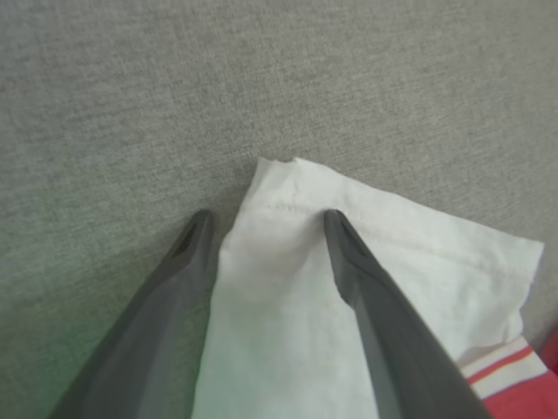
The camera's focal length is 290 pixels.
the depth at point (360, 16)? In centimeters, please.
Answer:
Depth: 9.7 centimeters.
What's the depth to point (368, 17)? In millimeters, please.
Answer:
Roughly 98 millimeters from the viewpoint.
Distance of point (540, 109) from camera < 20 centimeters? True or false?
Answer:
True.
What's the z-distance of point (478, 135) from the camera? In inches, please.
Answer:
4.5 inches from the camera.
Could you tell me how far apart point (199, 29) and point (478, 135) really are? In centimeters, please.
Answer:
They're about 11.1 centimeters apart.
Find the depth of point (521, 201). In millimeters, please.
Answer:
I'd say 125 millimeters.
